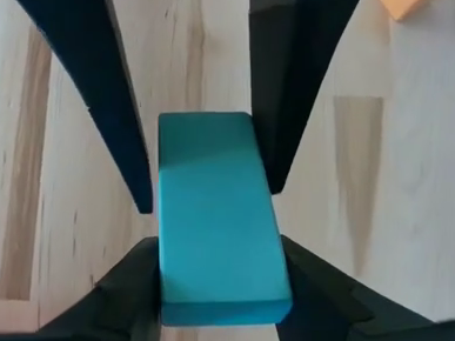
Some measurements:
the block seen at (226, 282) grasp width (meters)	0.027
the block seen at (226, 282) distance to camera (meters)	0.078
